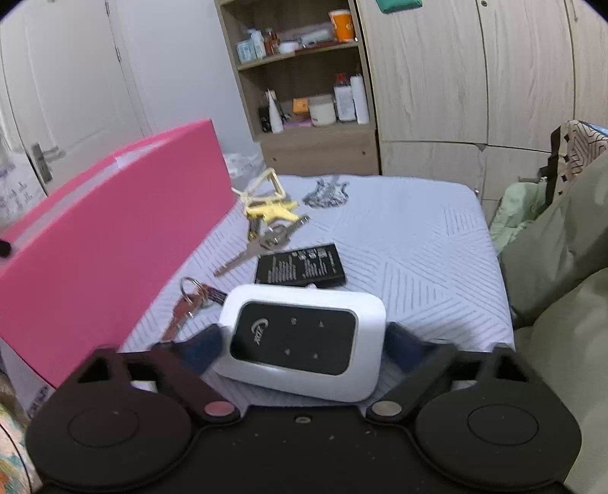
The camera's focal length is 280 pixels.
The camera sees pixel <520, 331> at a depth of 31.1 cm.
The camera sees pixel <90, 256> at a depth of 15.2 cm.
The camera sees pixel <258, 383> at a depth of 13.6 cm.
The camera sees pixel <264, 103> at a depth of 103.4 cm.
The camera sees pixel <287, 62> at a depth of 100.2 cm.
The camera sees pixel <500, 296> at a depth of 15.4 cm.
